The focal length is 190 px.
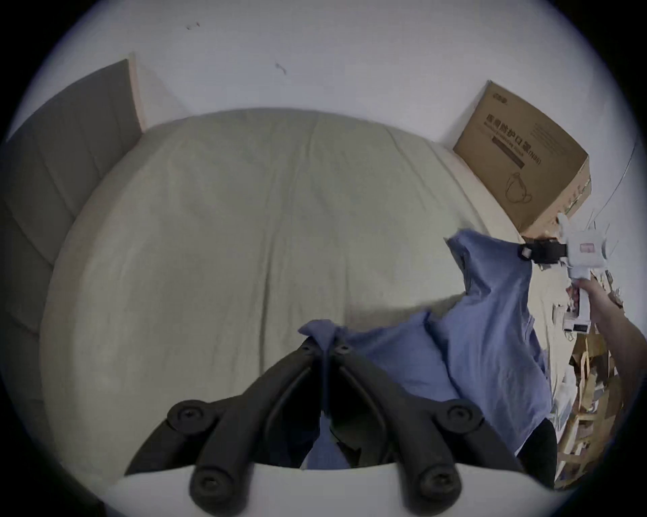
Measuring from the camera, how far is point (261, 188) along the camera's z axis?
0.304 meters

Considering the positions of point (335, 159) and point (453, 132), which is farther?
point (453, 132)

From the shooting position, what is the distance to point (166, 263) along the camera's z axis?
20.4 cm

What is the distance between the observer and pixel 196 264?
214 millimetres

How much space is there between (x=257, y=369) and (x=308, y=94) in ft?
2.712

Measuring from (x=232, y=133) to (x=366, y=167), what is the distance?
0.370 metres

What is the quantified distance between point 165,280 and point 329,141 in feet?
1.567

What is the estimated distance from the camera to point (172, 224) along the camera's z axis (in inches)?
9.26

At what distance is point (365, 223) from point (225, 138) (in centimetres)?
41.8

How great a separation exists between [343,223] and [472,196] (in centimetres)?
52.2

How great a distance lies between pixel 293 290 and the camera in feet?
0.732

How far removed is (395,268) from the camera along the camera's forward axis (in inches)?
10.59

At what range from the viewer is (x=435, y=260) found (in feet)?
0.970

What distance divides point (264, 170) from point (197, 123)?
44.2cm

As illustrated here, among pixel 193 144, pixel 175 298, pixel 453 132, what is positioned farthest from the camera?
pixel 453 132

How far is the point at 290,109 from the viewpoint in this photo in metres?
0.575

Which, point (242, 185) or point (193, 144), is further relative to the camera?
point (193, 144)

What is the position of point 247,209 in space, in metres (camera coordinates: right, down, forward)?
(-0.118, -0.077, 0.274)

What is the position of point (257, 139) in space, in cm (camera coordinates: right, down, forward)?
(-16.7, -30.1, 40.1)

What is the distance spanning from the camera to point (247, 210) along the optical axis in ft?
0.894

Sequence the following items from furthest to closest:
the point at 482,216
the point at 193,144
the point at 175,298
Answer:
the point at 482,216 > the point at 193,144 > the point at 175,298

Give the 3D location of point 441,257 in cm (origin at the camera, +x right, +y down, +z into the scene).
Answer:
(21.0, -0.4, 30.3)

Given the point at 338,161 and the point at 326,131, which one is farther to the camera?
the point at 326,131
